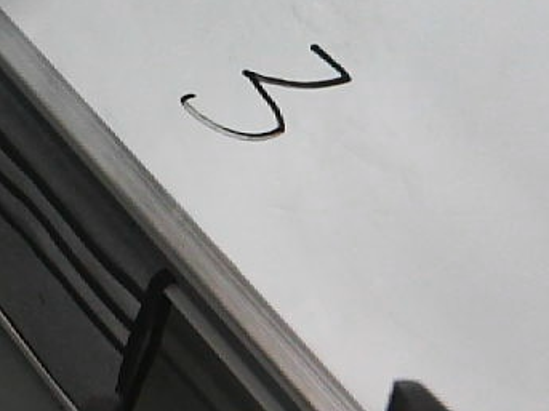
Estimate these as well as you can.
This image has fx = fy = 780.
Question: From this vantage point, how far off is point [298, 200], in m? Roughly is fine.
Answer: It's about 0.37 meters away.

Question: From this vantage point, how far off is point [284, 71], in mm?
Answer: 373 millimeters.

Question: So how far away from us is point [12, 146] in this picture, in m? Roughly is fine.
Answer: Maybe 0.57 meters.

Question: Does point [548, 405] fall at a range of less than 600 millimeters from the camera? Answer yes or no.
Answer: Yes.

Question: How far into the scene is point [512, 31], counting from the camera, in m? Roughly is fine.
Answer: About 0.32 meters.

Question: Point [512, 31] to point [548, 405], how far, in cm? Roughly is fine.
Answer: Best guess: 15 centimeters.

